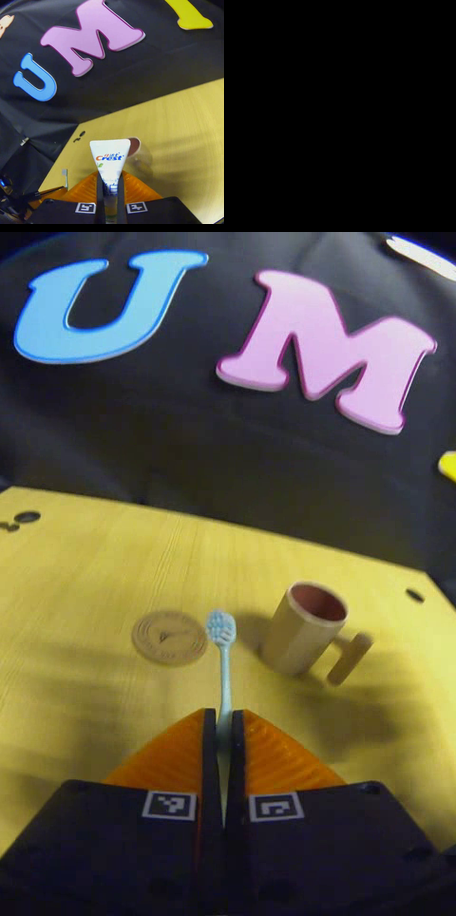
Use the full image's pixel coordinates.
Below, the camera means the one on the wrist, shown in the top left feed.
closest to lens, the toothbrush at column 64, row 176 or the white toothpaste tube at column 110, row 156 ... white toothpaste tube
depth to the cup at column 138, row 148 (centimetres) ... 28.3
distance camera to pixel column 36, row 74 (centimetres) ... 53.6
